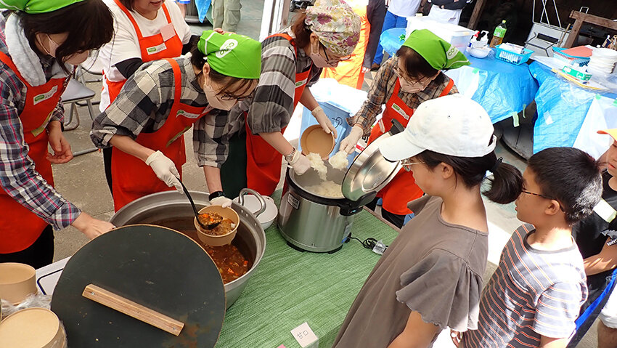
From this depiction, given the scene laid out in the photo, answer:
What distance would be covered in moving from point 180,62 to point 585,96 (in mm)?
3797

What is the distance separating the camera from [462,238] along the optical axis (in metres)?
1.07

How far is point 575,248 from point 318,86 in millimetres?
2528

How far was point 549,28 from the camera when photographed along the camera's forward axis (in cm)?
561

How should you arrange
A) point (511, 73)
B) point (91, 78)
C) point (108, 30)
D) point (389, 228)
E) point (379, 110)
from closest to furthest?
point (108, 30)
point (389, 228)
point (379, 110)
point (511, 73)
point (91, 78)

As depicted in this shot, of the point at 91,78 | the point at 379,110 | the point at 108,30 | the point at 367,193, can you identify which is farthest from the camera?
the point at 91,78

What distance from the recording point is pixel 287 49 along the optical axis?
5.94ft

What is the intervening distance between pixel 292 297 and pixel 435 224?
0.64 m

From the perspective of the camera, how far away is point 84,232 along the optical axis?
1240mm

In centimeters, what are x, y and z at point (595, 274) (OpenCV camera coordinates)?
(140, 49, 190)

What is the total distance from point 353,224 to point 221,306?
1108 mm

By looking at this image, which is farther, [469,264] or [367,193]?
[367,193]

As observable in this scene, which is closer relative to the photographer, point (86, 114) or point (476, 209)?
point (476, 209)

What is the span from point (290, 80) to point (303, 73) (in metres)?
0.21

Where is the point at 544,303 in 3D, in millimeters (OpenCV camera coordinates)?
(826, 453, 1368)

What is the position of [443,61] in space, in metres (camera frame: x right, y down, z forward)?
(0.68, -0.57, 1.96)

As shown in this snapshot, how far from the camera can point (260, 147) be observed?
2156 millimetres

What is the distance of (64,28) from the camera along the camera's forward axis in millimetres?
1146

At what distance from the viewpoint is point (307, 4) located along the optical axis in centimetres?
297

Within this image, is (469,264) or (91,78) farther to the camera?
(91,78)

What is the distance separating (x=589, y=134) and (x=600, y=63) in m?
0.79

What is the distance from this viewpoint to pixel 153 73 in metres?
1.45

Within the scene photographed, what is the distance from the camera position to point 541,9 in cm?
854
